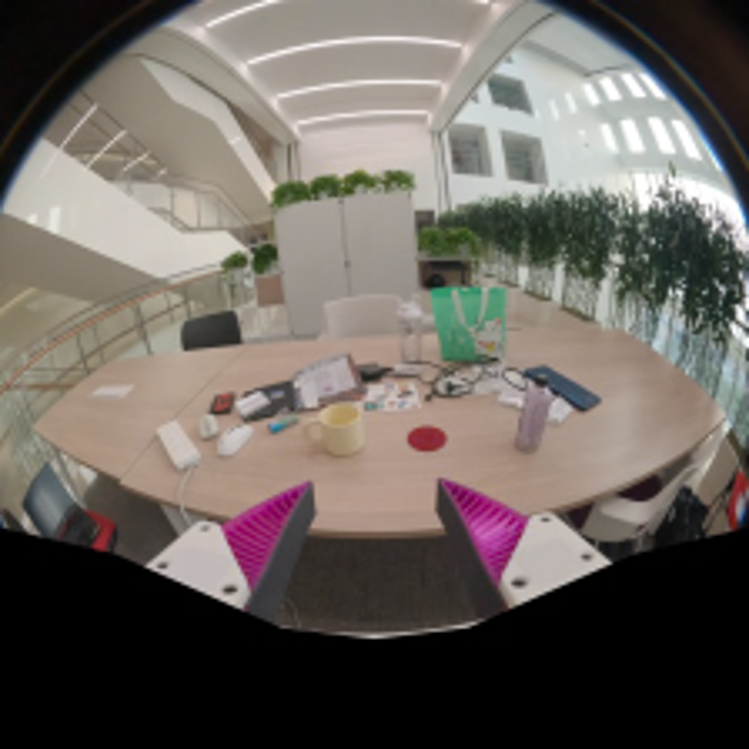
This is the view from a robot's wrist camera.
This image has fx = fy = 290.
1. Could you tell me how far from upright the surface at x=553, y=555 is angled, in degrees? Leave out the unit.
70
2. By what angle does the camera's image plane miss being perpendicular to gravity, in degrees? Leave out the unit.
64
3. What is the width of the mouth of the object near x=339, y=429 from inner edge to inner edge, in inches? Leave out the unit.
3.2
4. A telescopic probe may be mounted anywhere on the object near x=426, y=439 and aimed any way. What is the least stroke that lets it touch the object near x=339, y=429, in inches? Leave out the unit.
3.9
